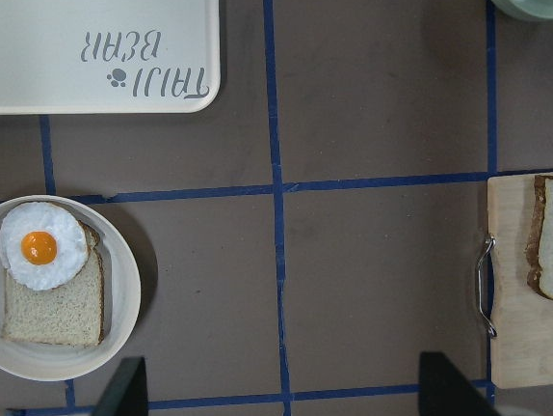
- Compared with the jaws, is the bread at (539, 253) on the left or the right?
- Looks like right.
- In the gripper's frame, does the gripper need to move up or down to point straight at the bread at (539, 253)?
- Move down.
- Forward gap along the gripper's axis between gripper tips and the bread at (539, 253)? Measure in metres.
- Still 0.325 metres.
